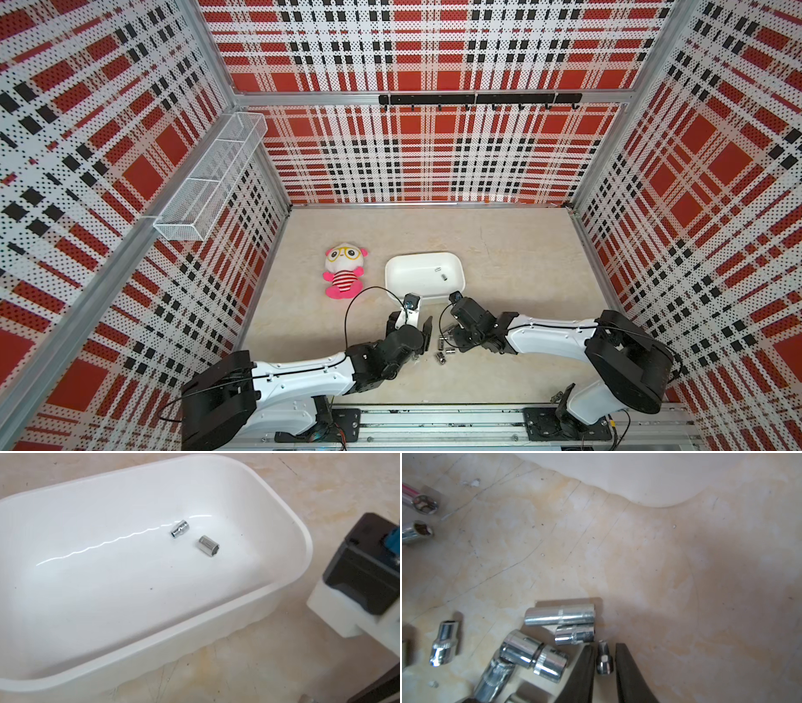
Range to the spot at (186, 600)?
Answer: 26.8 cm
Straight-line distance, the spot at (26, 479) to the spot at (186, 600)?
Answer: 25.7 cm
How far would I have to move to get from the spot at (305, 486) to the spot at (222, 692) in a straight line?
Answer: 28.5 cm
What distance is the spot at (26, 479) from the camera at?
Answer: 36.8 cm
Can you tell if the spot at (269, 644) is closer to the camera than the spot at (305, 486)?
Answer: Yes
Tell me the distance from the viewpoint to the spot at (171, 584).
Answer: 27.8 cm
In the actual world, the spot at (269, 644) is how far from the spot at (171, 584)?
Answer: 10.2 cm
